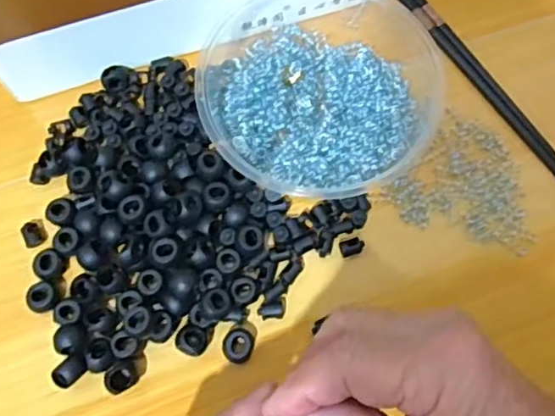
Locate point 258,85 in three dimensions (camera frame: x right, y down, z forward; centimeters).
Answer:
(-1.2, -7.8, 37.4)

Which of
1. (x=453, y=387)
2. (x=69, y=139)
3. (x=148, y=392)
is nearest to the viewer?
(x=453, y=387)

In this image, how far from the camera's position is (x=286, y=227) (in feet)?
1.204

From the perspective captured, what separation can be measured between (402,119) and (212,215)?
130 mm

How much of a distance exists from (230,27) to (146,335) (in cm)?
20.6

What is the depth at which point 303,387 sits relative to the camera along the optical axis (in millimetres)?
261

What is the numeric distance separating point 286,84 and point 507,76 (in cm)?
15.8

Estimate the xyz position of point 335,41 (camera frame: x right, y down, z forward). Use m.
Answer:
(0.042, -0.121, 0.423)

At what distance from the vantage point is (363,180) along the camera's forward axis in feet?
1.159

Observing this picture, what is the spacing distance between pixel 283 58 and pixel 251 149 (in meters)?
0.069

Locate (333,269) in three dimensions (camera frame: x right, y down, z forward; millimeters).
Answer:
(34, 35, 368)

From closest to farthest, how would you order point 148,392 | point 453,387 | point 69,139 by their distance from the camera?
point 453,387, point 148,392, point 69,139

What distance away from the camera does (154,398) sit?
34.9 cm

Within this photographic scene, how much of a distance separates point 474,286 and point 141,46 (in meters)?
0.264

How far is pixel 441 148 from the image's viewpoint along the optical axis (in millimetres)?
389

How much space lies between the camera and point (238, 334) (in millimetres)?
353

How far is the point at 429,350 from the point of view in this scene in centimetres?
24.1

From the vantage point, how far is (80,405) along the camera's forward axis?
0.346m

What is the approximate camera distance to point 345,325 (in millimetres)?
273

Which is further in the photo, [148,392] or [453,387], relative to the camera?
[148,392]

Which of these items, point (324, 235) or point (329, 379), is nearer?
point (329, 379)

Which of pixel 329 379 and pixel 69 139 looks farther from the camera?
pixel 69 139

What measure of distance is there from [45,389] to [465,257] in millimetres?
248
